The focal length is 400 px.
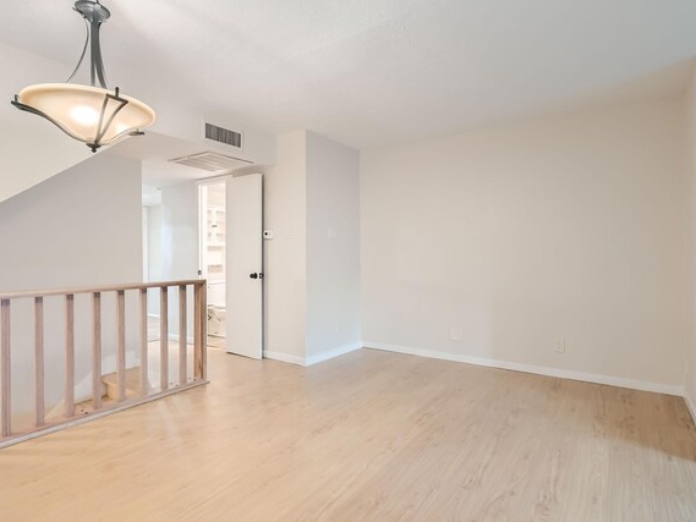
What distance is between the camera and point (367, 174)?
4.83 metres

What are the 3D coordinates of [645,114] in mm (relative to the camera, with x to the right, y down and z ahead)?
(2433, -1202, 3264)

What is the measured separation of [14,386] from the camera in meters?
3.33

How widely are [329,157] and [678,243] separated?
3245mm

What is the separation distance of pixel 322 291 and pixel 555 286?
7.50 feet

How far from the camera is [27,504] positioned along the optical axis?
1806 millimetres

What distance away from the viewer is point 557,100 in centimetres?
331

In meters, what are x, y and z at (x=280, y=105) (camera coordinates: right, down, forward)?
(-0.58, -1.34, 3.44)

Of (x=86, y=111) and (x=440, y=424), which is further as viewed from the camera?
(x=440, y=424)

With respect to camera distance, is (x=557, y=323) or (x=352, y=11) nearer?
(x=352, y=11)

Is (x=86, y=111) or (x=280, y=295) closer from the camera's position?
(x=86, y=111)

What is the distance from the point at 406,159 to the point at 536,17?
239 centimetres

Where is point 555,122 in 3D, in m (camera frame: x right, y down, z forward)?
(1.90, -1.26, 3.65)

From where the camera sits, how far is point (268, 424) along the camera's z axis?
2.66m

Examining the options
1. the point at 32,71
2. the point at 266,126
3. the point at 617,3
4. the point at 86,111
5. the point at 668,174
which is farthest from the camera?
the point at 266,126

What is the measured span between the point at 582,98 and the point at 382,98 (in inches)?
64.3

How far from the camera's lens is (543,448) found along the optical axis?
92.1 inches

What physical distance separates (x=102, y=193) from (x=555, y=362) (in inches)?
180

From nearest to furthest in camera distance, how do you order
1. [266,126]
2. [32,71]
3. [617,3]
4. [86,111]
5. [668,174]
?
1. [86,111]
2. [617,3]
3. [32,71]
4. [668,174]
5. [266,126]

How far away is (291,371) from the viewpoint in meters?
3.92

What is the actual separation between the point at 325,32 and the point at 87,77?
1.72 m

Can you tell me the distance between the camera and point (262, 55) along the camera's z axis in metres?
2.60

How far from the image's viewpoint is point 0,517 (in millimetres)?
1711
